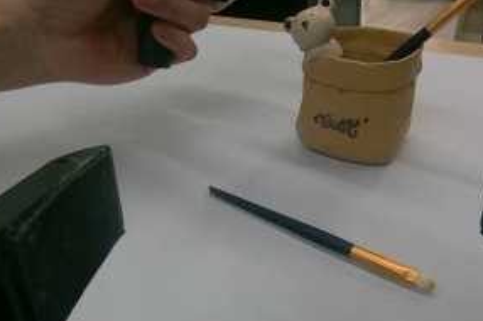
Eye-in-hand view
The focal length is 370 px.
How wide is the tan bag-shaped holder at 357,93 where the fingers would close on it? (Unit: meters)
I'd say 0.073 meters.

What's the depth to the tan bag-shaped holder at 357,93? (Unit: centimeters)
It's about 23.1 centimeters away.

